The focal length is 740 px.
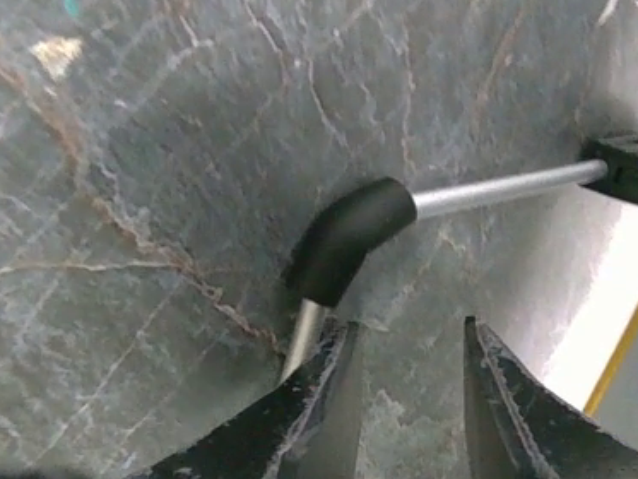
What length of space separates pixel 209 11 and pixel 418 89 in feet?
0.156

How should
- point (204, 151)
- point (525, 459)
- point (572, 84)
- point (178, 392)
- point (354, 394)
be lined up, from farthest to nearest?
point (572, 84) → point (354, 394) → point (178, 392) → point (204, 151) → point (525, 459)

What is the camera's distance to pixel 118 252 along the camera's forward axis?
0.102 metres

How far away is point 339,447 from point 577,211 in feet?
0.402

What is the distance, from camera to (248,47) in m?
0.099

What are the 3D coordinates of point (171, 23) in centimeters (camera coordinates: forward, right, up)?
(9.0, -1.7, 2.5)

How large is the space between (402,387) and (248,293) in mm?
75

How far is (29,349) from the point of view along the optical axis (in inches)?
3.93

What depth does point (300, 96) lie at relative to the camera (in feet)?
0.362

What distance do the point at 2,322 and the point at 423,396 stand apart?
127 millimetres

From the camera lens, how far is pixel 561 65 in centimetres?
16.1

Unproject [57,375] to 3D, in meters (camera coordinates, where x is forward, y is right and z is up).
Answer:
(0.105, -0.035, -0.018)

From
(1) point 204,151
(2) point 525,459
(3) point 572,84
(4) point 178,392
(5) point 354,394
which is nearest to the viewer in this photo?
(2) point 525,459

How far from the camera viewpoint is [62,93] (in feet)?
0.280

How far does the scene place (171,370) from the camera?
0.397 ft

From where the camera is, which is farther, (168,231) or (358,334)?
(358,334)

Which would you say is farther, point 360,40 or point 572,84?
point 572,84

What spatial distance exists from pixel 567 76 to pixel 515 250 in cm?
4.9

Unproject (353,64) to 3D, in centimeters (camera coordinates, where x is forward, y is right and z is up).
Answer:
(11.4, 0.6, 2.7)

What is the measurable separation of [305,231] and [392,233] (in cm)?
1.7

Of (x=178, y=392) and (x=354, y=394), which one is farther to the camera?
(x=354, y=394)

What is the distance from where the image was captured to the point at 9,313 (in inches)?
3.74

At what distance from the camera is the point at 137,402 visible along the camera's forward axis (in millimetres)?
119
